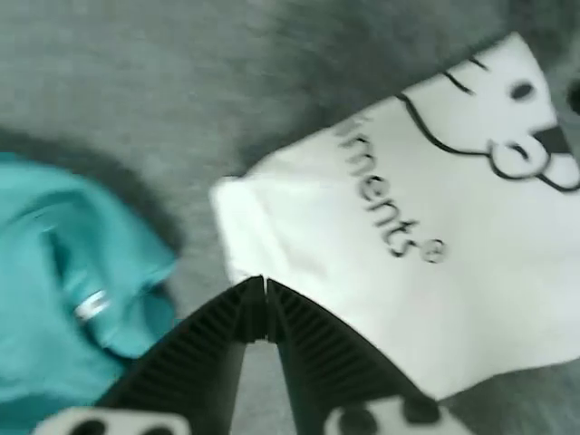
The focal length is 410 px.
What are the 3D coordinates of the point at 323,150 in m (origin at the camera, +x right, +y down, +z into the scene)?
(0.018, -0.035, 0.212)

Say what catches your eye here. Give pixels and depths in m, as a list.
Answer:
- white shirt (409, 207): 0.211 m

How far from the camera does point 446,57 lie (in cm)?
20.6

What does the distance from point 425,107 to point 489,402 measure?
0.169m

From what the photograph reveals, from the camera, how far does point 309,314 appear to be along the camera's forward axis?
10.9 centimetres

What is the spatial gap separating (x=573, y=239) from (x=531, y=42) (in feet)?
0.327

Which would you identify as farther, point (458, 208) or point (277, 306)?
point (458, 208)

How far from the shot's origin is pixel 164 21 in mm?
213

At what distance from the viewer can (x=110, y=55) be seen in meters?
0.219

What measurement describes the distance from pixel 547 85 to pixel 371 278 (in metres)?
0.131

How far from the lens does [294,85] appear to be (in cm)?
21.4

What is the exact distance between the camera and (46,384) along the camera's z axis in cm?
20.8

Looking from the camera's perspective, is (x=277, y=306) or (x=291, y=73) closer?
(x=277, y=306)

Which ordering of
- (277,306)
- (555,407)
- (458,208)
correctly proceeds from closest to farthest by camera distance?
(277,306) → (458,208) → (555,407)

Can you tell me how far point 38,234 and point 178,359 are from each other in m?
0.133

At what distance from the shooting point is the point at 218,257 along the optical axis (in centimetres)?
23.3

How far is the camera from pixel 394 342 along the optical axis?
0.221m

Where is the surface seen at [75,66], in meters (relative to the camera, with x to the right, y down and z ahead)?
(-0.115, -0.082, 0.221)
